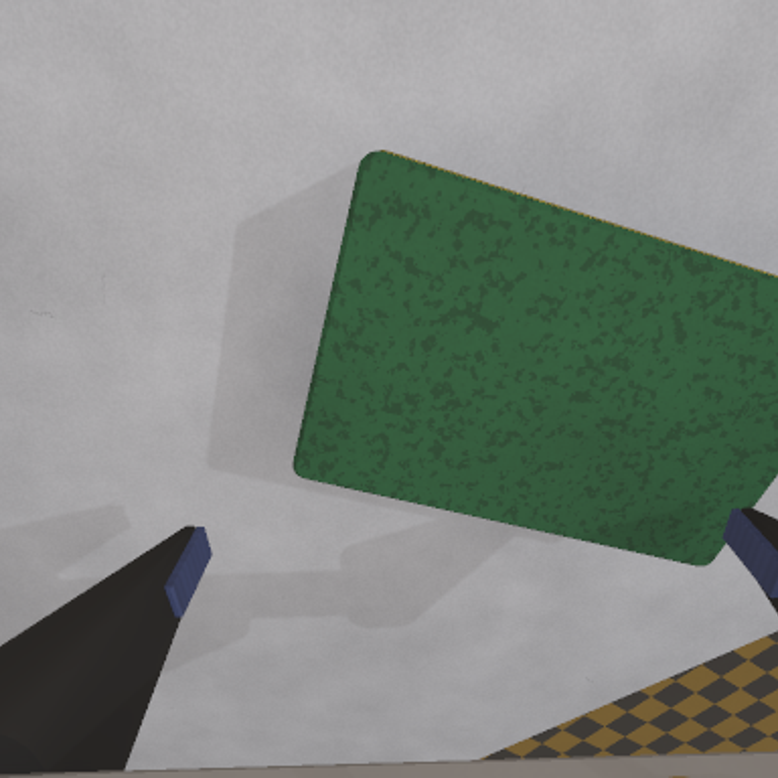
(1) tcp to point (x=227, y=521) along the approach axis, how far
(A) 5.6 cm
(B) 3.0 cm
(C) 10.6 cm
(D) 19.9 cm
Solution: (B) 3.0 cm
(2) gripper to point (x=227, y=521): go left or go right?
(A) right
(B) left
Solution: (B) left
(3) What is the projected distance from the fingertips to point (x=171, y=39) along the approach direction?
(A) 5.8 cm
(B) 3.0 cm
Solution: (B) 3.0 cm
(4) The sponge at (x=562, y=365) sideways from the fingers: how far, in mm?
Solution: right: 17 mm
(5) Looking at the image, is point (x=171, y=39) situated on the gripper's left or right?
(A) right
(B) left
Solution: (B) left
